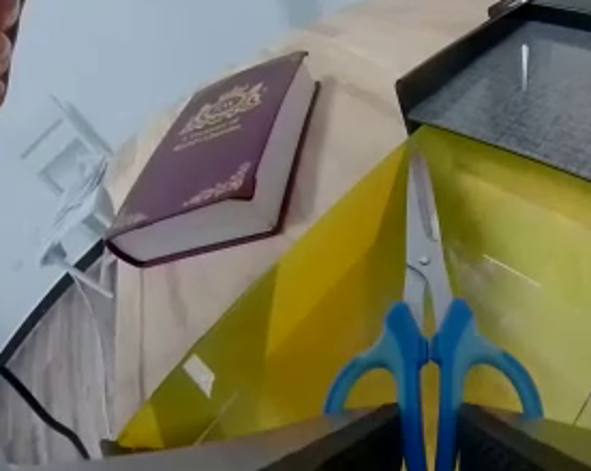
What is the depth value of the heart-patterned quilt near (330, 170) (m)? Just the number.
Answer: not in the image
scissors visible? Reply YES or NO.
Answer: YES
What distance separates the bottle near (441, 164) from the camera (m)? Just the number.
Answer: can't see any bottle
